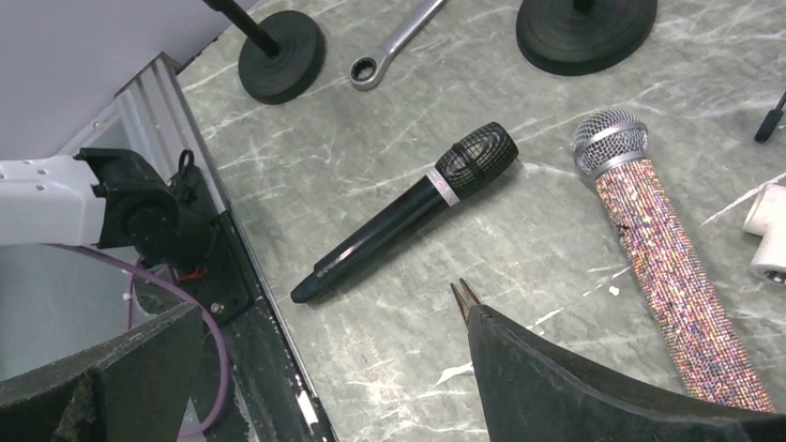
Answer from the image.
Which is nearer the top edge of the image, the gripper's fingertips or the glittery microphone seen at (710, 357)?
The gripper's fingertips.
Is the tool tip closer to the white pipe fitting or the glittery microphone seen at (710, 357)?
The glittery microphone.
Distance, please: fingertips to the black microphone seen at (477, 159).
26.6 centimetres.
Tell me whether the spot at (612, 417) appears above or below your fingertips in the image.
Below.
